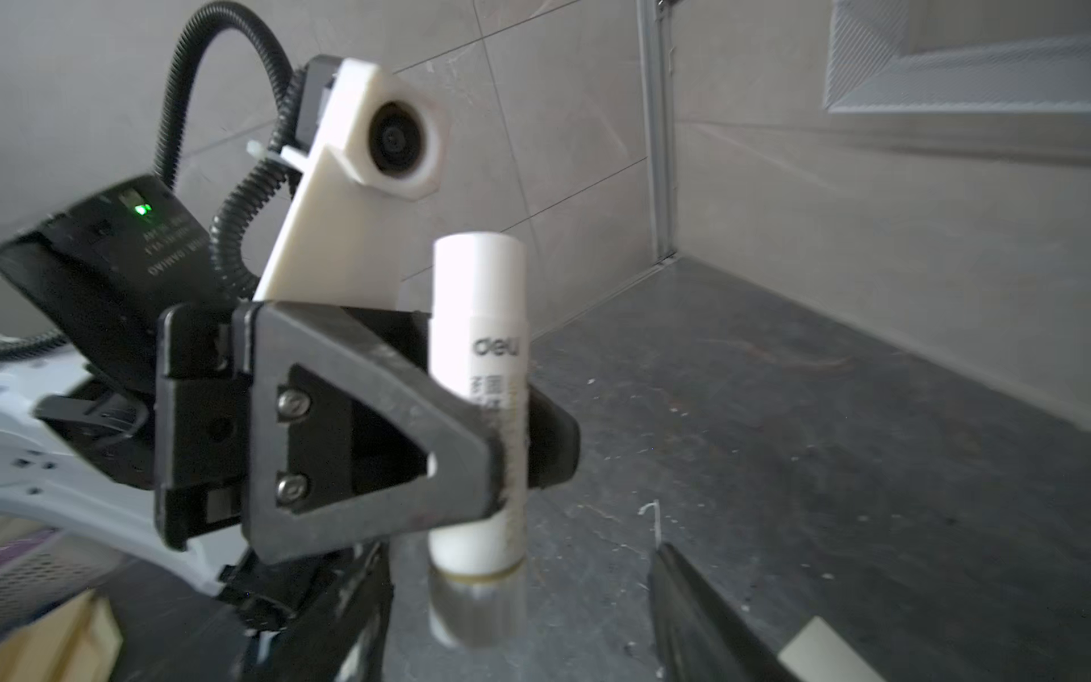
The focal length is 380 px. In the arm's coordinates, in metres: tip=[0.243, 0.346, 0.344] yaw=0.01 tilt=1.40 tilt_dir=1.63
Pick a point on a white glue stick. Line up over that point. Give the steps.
White glue stick: at (478, 353)
Spot straight below the gripper: (517, 559)
Gap right in the image ≈ 0.001 m
Gap up in the image ≈ 0.024 m
Image right, in the arm's axes = (cos(yaw), sin(yaw)) = (cos(0.01), sin(0.01)) = (1.000, 0.010)
Image up, in the arm's axes = (-sin(yaw), cos(yaw)) = (-0.010, 1.000)
Move = gap right · image right + gap up · image up = 0.001 · (1.000, 0.010) + 0.024 · (-0.010, 1.000) = (0.001, 0.024) m
Target = tip + move = (0.243, 0.346) + (0.001, 0.024) = (0.244, 0.370) m
Distance to move = √(0.001² + 0.024²) = 0.024 m
Lined up to begin with (within 0.02 m)? 0.024 ≥ 0.02, so no
